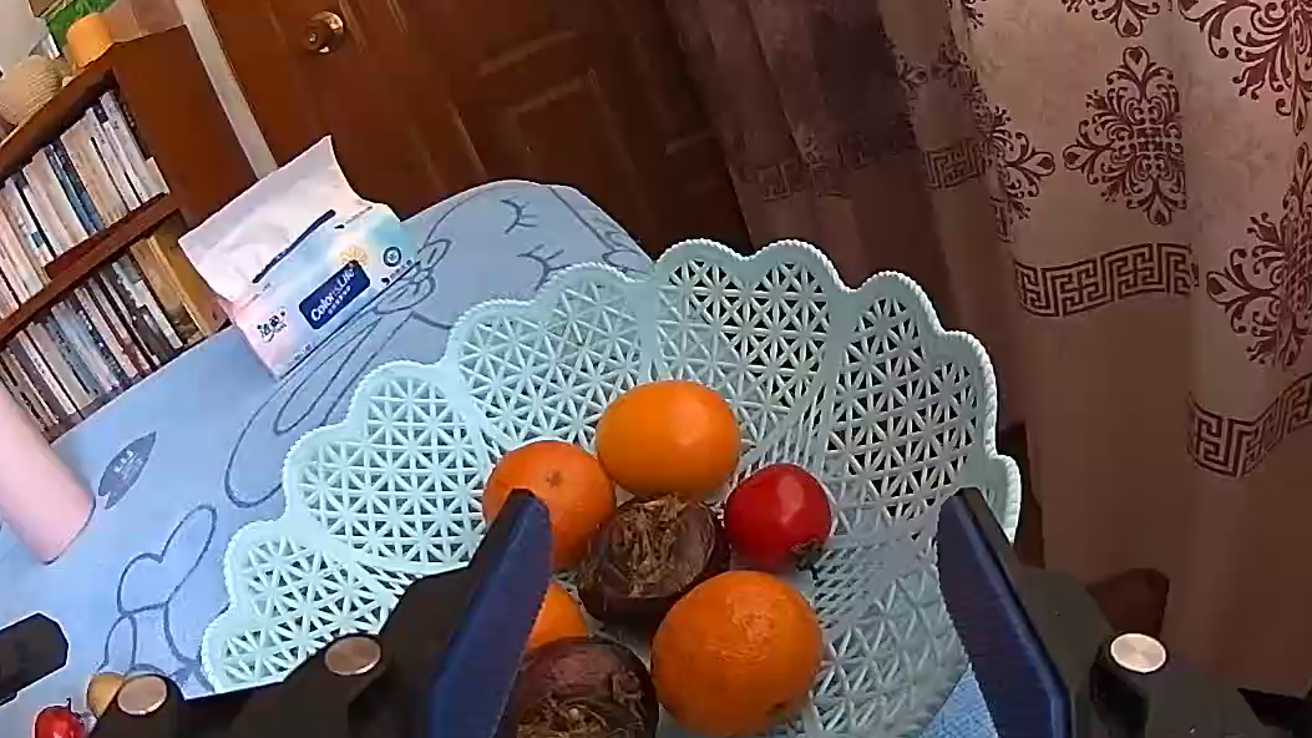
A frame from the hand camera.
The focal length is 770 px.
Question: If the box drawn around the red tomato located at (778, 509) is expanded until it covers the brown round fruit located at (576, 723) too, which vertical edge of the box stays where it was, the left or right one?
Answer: right

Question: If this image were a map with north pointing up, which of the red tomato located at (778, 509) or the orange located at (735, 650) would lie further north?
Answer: the red tomato

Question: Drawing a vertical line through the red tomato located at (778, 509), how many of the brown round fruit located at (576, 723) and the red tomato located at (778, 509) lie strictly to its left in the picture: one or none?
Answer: one

